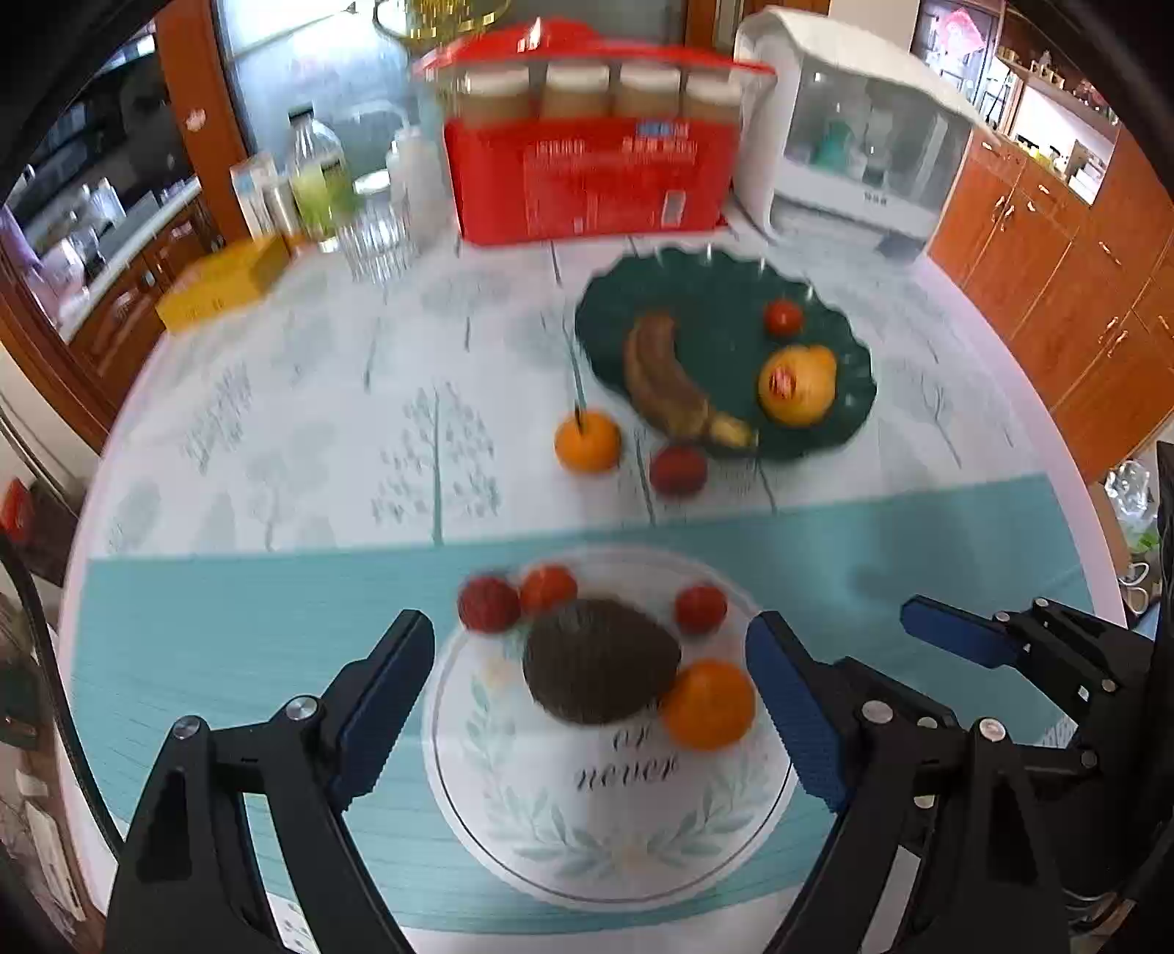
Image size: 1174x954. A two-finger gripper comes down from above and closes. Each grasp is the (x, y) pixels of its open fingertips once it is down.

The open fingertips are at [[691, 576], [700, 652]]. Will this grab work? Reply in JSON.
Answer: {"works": true}

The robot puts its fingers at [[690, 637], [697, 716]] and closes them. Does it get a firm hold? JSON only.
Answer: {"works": false, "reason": "finger_hits_object"}

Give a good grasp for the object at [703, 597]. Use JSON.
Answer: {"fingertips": [[693, 575], [698, 653]]}

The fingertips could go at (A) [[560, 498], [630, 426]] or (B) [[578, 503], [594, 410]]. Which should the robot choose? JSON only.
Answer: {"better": "B", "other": "blocked"}

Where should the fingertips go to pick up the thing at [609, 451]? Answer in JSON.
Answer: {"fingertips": [[584, 408], [592, 509]]}

